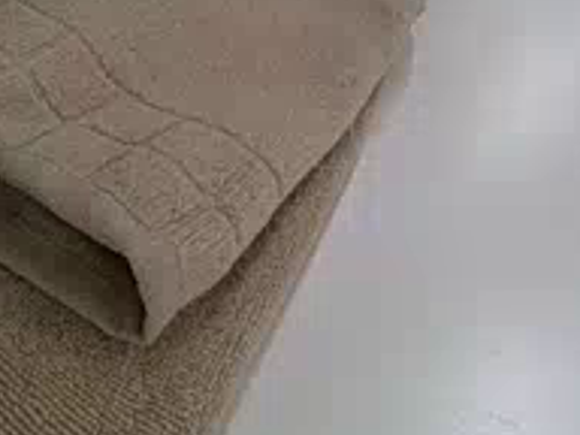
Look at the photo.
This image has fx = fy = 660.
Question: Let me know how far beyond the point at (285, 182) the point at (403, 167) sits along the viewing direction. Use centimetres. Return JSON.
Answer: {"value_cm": 6.8}

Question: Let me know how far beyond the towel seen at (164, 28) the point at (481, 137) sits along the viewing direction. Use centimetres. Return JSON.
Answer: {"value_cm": 9.5}

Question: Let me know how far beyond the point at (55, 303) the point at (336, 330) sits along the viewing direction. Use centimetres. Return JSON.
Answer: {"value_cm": 5.4}

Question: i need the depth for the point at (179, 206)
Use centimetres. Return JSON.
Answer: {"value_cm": 21.9}

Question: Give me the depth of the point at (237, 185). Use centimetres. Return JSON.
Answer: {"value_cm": 24.0}

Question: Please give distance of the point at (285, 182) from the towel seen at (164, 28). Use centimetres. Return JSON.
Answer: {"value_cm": 8.8}

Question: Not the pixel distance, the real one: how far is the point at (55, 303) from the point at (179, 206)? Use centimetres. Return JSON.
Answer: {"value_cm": 5.1}

